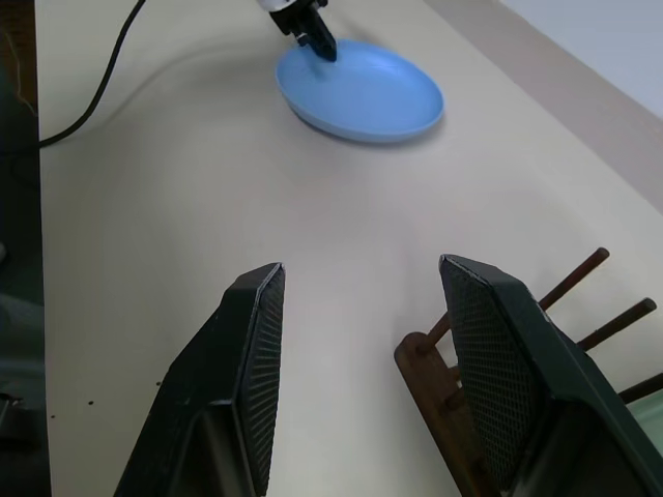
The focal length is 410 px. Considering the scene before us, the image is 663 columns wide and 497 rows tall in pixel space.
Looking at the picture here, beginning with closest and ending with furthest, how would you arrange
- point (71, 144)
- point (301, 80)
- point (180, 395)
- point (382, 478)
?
point (180, 395), point (382, 478), point (71, 144), point (301, 80)

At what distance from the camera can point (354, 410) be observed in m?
0.256

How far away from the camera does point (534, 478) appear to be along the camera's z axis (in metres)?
0.063

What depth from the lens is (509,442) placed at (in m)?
0.067

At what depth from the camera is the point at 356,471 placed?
0.234 meters

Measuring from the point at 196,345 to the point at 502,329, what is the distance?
0.051 metres

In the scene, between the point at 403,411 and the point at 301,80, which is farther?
the point at 301,80

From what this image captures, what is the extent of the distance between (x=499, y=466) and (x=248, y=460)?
4.3cm

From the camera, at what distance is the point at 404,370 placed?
0.263 meters

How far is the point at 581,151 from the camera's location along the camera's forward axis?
1.611ft

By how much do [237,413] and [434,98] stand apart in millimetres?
469

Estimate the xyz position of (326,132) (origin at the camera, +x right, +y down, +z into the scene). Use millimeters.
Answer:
(0, -119, 417)

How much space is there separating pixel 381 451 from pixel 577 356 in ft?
0.688

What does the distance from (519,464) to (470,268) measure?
37mm

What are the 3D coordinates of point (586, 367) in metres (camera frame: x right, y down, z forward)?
(0.039, 0.018, 0.061)

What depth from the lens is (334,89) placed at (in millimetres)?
458

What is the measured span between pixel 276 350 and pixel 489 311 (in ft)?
0.134

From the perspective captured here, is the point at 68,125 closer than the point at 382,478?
No

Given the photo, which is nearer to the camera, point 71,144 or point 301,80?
point 71,144

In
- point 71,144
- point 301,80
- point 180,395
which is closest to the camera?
point 180,395

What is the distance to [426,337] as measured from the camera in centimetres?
25.9

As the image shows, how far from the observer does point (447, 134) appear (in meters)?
0.460

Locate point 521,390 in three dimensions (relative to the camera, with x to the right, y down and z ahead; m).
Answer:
(0.030, 0.022, 0.063)
